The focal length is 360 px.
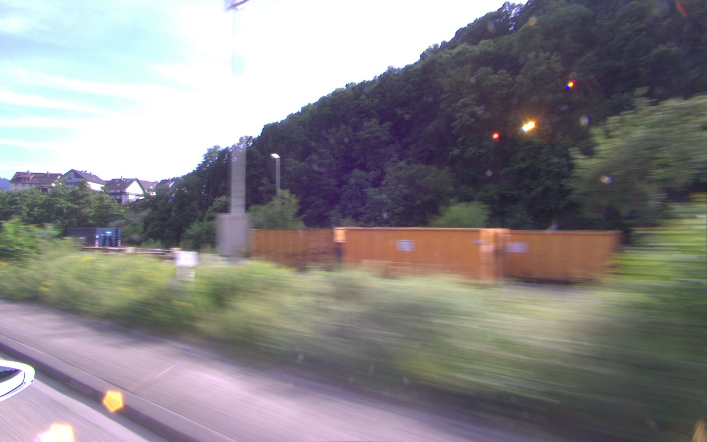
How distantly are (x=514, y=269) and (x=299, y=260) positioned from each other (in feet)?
34.4

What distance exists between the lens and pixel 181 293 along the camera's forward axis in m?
5.38

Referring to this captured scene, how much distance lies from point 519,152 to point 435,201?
23.1 meters

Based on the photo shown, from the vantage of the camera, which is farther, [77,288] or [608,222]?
[608,222]

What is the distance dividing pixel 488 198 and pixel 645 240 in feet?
199

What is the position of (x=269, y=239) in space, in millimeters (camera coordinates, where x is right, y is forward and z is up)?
(-4827, 20636, -671)

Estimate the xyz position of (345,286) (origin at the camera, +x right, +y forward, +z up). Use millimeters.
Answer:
(-107, 4891, -765)

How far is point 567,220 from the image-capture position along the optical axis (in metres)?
70.2

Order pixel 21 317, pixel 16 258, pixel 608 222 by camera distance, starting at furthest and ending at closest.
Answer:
1. pixel 608 222
2. pixel 16 258
3. pixel 21 317

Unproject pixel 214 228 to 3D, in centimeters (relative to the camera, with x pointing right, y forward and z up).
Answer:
(-1989, 5148, -9)

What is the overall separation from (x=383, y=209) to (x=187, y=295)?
67.8 meters

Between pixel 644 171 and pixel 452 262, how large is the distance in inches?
424

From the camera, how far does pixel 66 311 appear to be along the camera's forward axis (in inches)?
255

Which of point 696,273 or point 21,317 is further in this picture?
point 21,317

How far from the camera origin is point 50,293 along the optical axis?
7.22 m

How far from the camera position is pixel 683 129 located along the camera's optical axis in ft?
50.0

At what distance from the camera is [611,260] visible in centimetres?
1337

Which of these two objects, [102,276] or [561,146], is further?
[561,146]

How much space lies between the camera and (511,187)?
7463 centimetres

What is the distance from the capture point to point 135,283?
22.0ft

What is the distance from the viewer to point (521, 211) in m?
70.7

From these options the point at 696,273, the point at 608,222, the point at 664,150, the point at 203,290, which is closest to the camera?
the point at 696,273

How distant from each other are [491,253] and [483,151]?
226 ft
